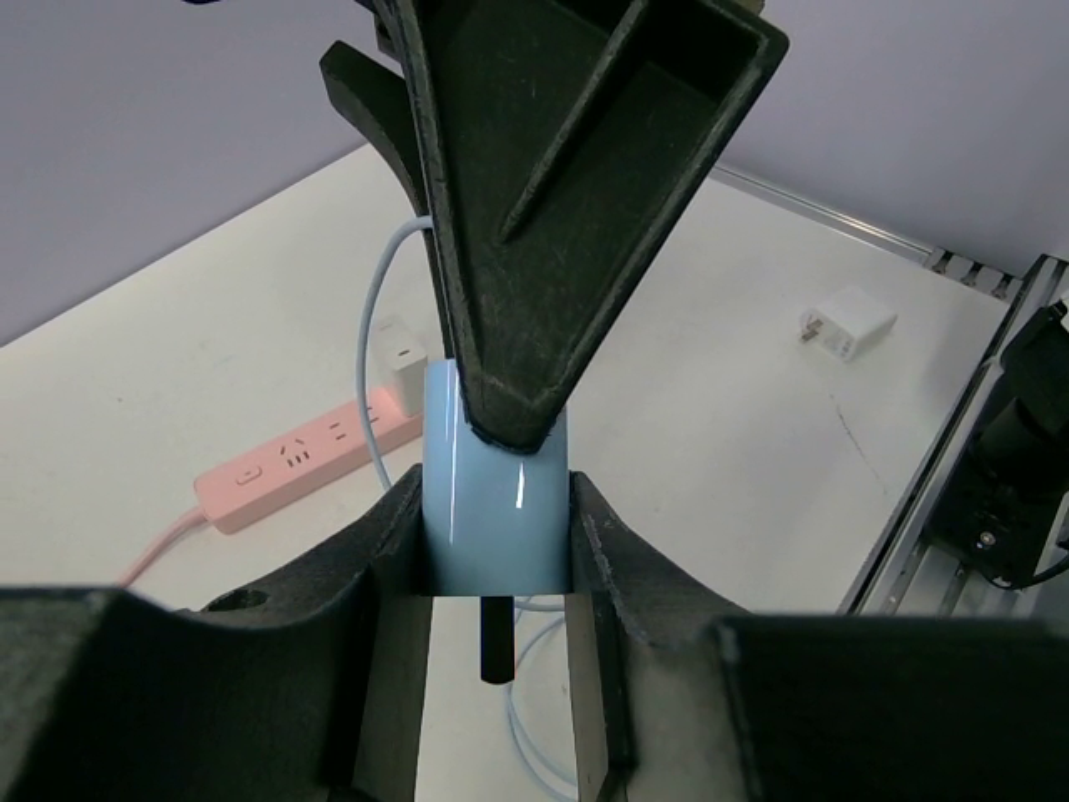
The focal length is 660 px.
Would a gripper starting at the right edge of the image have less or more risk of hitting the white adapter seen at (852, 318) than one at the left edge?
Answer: more
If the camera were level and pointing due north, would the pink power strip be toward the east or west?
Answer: west
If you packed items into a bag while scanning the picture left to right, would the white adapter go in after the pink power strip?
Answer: yes
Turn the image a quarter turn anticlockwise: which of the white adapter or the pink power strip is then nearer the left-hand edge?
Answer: the white adapter
